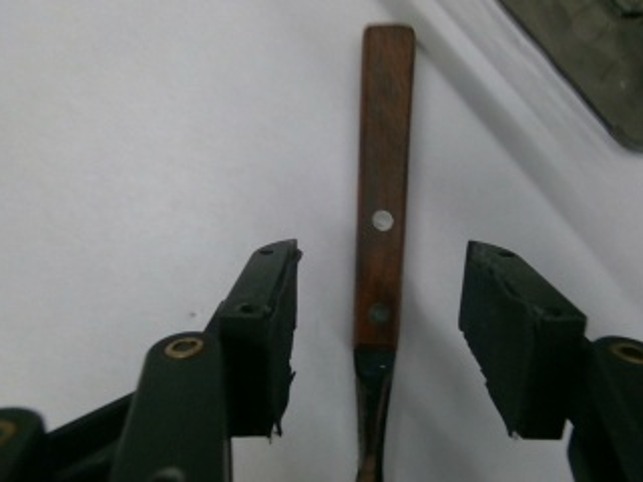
Q: Looking at this photo, what's the depth of the fork at (380, 250)? In cm, please.
A: Approximately 12.8 cm
Q: So how far is the fork at (380, 250) from pixel (67, 318)? In cm, please.
A: Approximately 9.6 cm
Q: What's the z-distance of pixel (45, 384) from the camera? In cm, please.
A: Approximately 13.1 cm
Q: what is distance between pixel (181, 99) and pixel (45, 384)
In cm, please.
A: Approximately 9.5 cm
Q: Tell me how far into the scene pixel (242, 101) sits, measured from the camera. In cm, please.
A: Approximately 13.8 cm
Q: I'm wondering how far pixel (242, 101) is from pixel (39, 139). In cm, please.
A: Approximately 6.4 cm
Q: If you measured straight from pixel (236, 175) to pixel (447, 41) with a ruler, what would you get? In cm, please.
A: Approximately 8.1 cm
